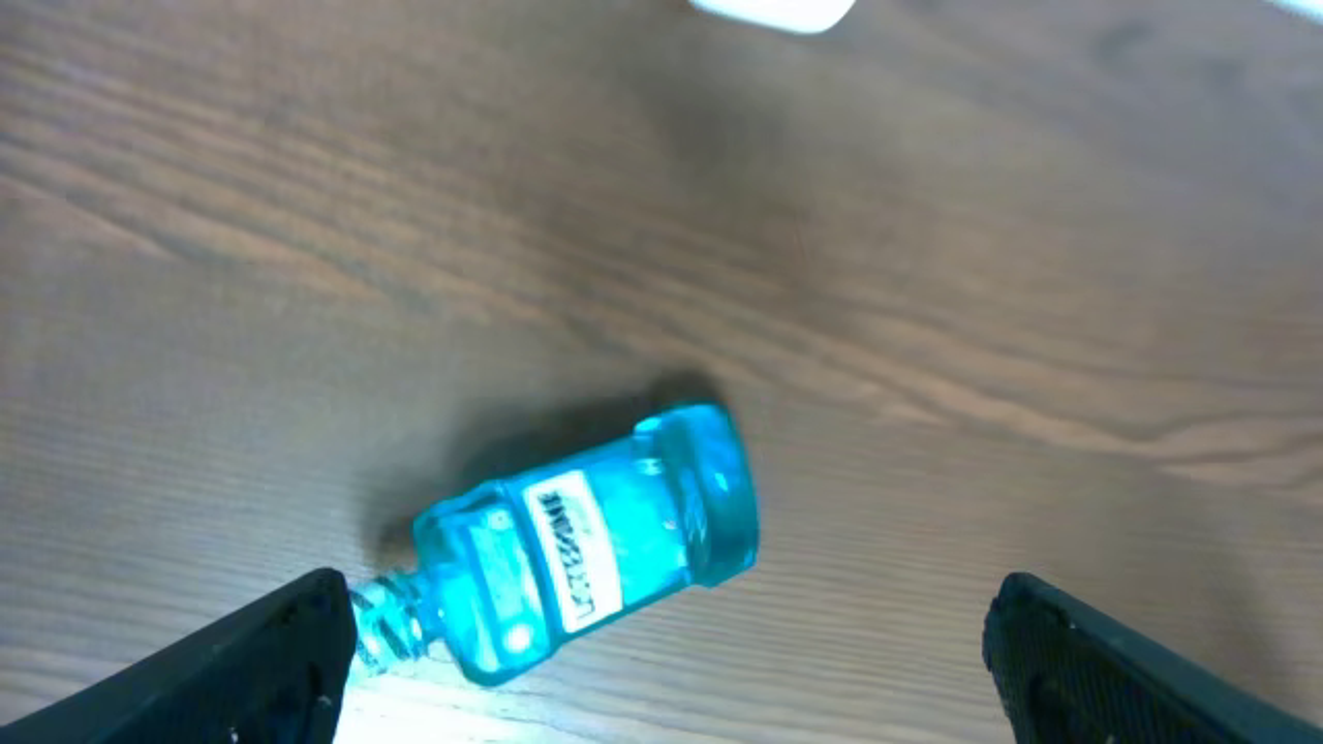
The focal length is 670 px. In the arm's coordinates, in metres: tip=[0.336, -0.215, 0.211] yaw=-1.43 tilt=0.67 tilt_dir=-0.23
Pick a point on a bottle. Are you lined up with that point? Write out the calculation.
Bottle: pixel (583, 546)
Going straight down, the gripper lands at: (541, 529)
Gap right in the picture ≈ 0.017 m
Gap up in the picture ≈ -0.006 m
Picture right, in the arm's axes = (cos(yaw), sin(yaw)) = (cos(-1.43), sin(-1.43)) = (0.140, -0.990)
Picture up, in the arm's axes = (-sin(yaw), cos(yaw)) = (0.990, 0.140)
Move = gap right × picture right + gap up × picture up = 0.017 × (0.140, -0.990) + (-0.006) × (0.990, 0.140) = (-0.004, -0.018) m
Target = tip + move = (0.336, -0.215) + (-0.004, -0.018) = (0.332, -0.233) m
Length of the move = √((-0.004)² + (-0.018)²) = 0.018 m
Lined up (within 0.02 m)? 0.018 < 0.02, so yes
